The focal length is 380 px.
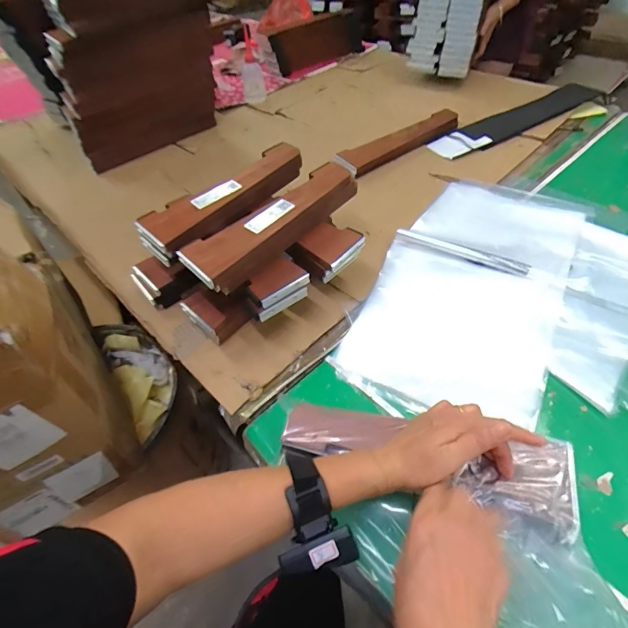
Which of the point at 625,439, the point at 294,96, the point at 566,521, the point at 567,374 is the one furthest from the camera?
the point at 294,96

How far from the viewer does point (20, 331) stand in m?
0.40

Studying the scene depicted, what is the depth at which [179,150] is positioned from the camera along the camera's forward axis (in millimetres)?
949

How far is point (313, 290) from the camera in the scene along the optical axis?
621mm

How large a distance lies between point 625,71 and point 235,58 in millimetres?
1981

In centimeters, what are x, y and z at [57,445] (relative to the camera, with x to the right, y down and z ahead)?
(-32.6, 16.7, 49.0)

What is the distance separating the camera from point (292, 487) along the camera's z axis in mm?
346

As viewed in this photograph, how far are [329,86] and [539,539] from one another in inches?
44.20

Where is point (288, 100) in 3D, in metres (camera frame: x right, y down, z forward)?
(-0.069, -0.590, 1.064)

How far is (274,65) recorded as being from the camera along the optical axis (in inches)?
46.21

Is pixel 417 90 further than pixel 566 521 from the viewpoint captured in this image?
Yes

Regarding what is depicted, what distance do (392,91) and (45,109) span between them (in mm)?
977

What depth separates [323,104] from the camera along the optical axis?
1031 mm

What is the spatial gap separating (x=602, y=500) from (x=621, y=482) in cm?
3.3

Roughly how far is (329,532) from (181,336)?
366mm

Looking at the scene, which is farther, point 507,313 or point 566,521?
point 507,313

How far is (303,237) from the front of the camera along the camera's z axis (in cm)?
59.4

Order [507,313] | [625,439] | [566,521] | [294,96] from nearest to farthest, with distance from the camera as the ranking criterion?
[566,521] < [625,439] < [507,313] < [294,96]

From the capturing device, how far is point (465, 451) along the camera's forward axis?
35.1 centimetres

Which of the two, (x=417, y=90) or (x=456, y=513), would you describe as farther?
(x=417, y=90)

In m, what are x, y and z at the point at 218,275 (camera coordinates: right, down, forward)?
(-0.122, -0.049, 0.493)

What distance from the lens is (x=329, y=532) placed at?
350 millimetres

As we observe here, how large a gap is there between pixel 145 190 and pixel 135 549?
0.83 metres
